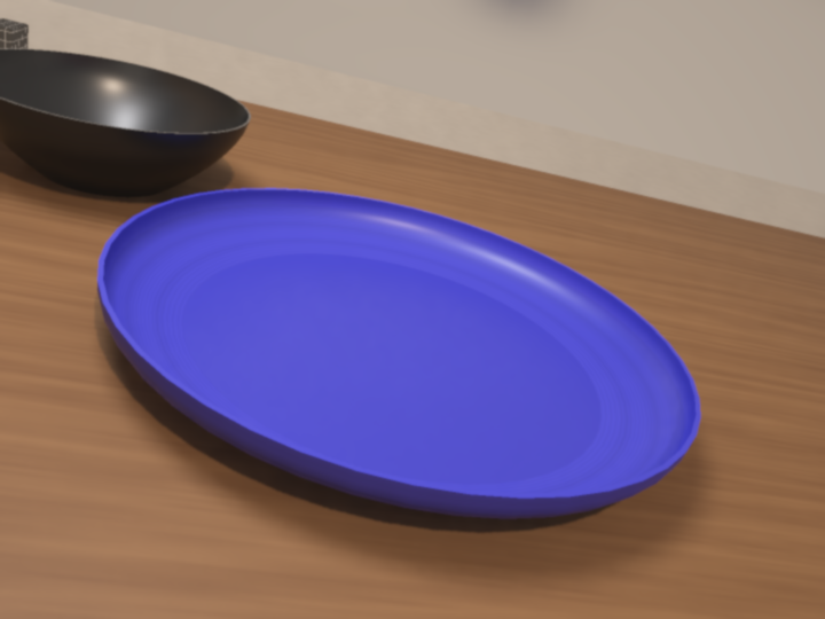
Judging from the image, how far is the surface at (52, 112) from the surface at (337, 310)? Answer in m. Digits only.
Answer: 0.21
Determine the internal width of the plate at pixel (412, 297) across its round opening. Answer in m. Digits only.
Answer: 0.22
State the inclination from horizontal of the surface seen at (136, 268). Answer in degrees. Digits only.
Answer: 32
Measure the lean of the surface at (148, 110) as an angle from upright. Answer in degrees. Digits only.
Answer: 39
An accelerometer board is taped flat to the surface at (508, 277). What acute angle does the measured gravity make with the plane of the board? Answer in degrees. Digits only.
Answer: 64
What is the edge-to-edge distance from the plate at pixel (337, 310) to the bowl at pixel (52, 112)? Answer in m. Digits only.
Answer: 0.02
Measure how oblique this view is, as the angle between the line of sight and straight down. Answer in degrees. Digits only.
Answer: 65
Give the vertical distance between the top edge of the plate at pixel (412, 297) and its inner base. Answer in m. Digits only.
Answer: 0.02
